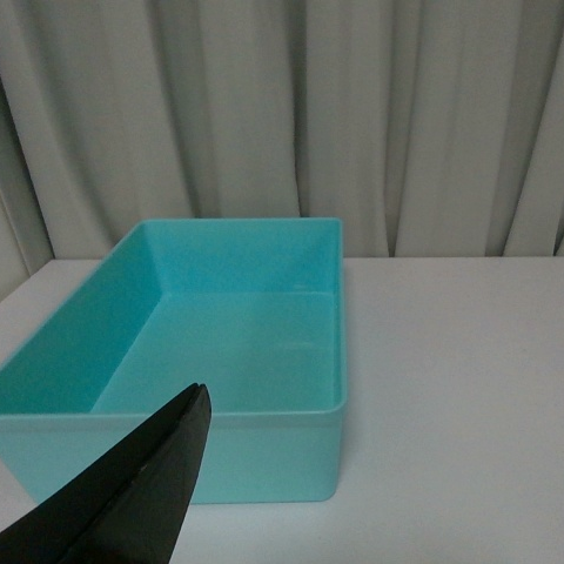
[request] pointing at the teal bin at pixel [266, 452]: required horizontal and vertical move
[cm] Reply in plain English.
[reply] The planar move that aligns the end effector with the teal bin at pixel [266, 452] is 6.2 cm left and 17.4 cm down.
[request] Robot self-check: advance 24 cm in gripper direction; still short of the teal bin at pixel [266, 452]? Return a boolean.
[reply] False
